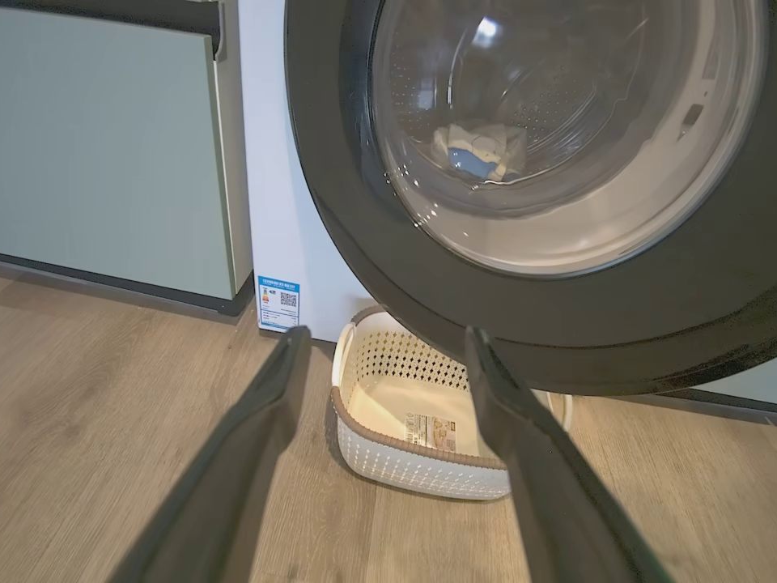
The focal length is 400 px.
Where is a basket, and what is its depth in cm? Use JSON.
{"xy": [410, 381], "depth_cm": 64.7}
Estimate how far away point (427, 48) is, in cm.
39.6
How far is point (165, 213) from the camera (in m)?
0.544
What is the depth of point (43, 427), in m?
0.527
